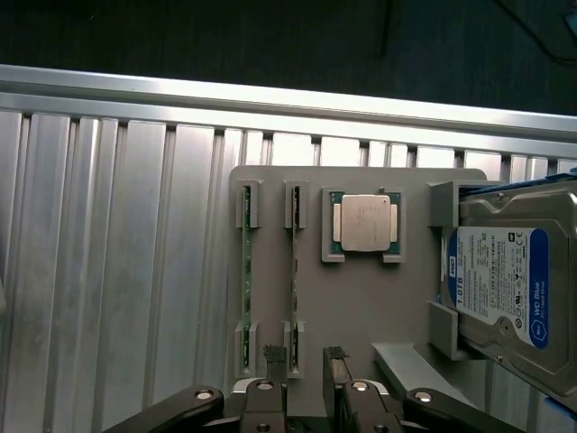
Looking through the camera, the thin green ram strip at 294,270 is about 274 millimetres away.
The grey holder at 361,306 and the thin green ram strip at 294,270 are 62 millimetres apart.
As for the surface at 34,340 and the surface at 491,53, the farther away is the surface at 491,53.
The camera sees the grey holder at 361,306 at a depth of 284 millimetres.
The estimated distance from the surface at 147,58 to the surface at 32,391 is 1112 millimetres.
